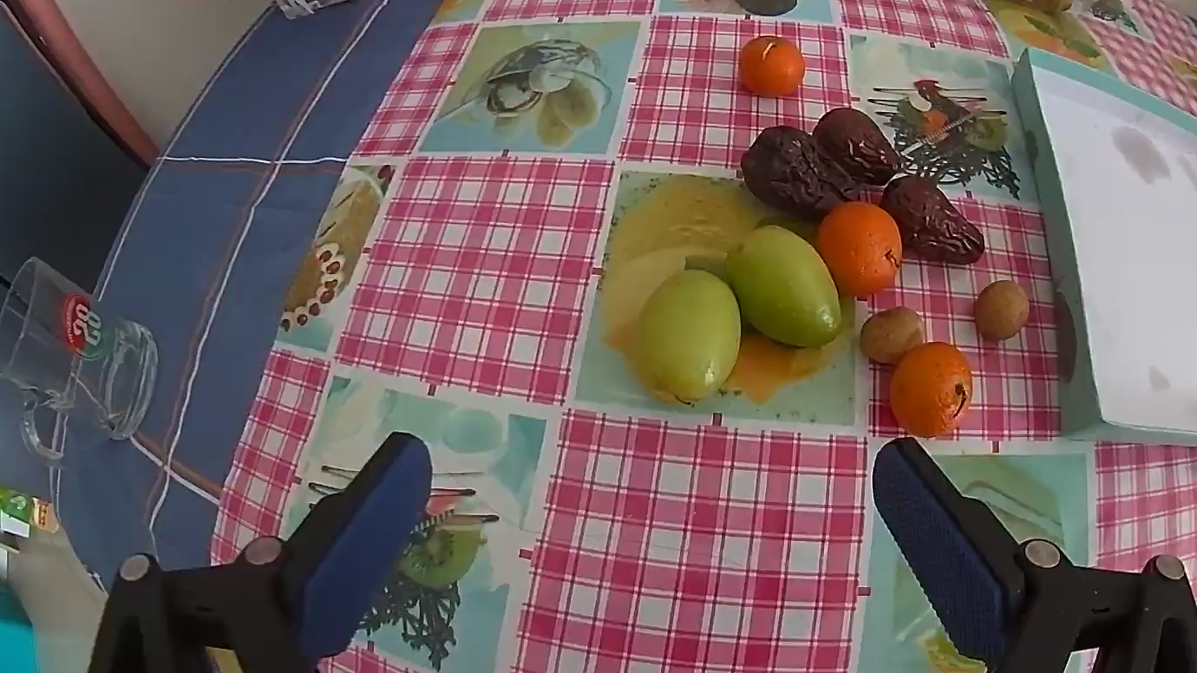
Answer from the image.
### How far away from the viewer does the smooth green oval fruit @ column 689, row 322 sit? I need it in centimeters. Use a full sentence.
The camera is separated from the smooth green oval fruit @ column 689, row 322 by 18.2 cm.

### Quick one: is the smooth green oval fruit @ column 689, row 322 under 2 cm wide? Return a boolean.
false

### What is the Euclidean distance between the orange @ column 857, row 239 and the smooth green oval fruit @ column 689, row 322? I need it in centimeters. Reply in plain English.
Straight-line distance, the orange @ column 857, row 239 to the smooth green oval fruit @ column 689, row 322: 7.2 cm.

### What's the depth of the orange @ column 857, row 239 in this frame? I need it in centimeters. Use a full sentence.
The range from the camera to the orange @ column 857, row 239 is 19.1 cm.

